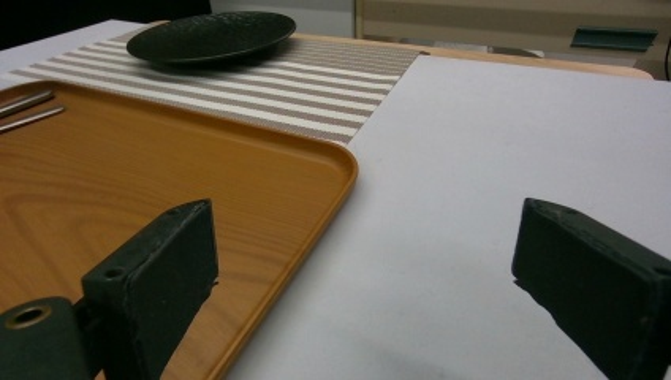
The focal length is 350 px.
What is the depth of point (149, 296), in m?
0.066
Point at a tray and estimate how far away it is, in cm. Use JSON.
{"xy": [124, 157], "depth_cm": 25.2}
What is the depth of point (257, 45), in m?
0.428
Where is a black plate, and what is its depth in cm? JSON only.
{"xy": [225, 35], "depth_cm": 46.7}
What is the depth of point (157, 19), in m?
1.287
